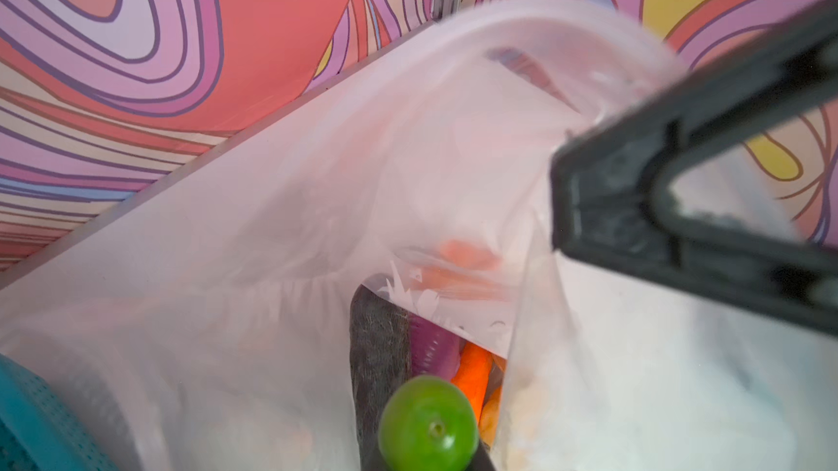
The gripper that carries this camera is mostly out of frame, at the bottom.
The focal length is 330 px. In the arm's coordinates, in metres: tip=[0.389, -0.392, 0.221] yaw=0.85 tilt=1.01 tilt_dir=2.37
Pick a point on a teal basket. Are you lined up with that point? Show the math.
Teal basket: at (62, 458)
Going straight down, the gripper lands at: (425, 445)
Gap right in the image ≈ -0.234 m
Gap up in the image ≈ 0.002 m
Image right, in the arm's axes = (cos(yaw), sin(yaw)) = (cos(0.85), sin(0.85)) = (0.660, 0.751)
Image up, in the arm's axes = (-sin(yaw), cos(yaw)) = (-0.751, 0.660)
Move = gap right × image right + gap up × image up = -0.234 × (0.660, 0.751) + 0.002 × (-0.751, 0.660) = (-0.156, -0.174) m
New position = tip + move = (0.389, -0.392) + (-0.156, -0.174) = (0.233, -0.566) m
Length of the move = √((-0.156)² + (-0.174)²) = 0.234 m
Lined up (within 0.02 m)? 0.234 ≥ 0.02, so no
